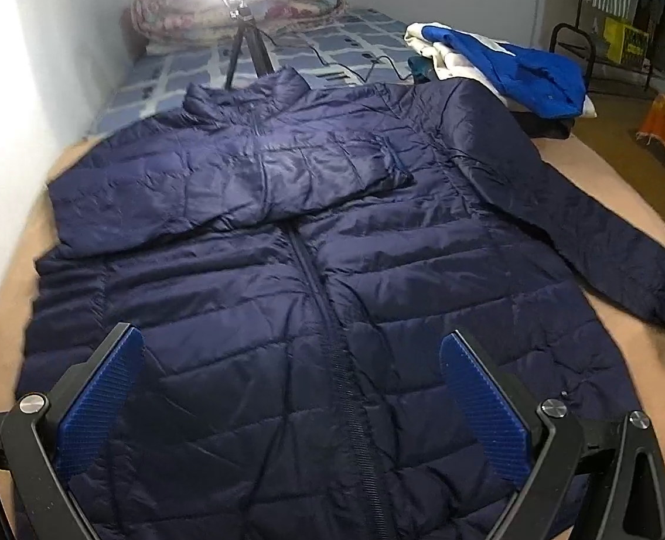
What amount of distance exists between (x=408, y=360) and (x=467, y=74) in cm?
45.6

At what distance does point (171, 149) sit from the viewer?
0.485 m

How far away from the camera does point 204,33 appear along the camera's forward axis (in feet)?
3.068

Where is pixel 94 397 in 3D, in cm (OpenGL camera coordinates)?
(-5.9, -3.5, -7.3)

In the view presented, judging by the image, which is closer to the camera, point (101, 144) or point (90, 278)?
point (90, 278)

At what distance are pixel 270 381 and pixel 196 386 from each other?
0.184 feet

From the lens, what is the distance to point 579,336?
0.930 ft

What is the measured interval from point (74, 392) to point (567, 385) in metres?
0.324

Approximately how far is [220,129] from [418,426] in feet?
1.651

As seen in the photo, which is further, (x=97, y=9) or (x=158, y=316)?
(x=97, y=9)

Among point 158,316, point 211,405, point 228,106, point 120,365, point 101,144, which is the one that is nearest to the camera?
point 120,365

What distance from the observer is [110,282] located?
12.57 inches

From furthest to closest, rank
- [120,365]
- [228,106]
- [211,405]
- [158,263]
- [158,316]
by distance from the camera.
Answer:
[228,106], [158,263], [158,316], [211,405], [120,365]

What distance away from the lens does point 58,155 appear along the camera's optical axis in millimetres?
515

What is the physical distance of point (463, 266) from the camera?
1.049 feet

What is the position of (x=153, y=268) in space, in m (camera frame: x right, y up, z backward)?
(-0.178, -0.002, -0.330)

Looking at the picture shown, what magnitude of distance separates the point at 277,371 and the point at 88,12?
978mm

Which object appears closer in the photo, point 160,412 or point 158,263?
point 160,412

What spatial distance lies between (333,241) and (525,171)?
0.883 feet

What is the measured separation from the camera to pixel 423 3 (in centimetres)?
143.6

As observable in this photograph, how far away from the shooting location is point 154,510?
192 mm

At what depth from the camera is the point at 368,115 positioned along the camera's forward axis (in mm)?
543

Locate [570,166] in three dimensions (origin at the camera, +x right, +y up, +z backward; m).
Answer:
(0.401, 0.153, -0.483)
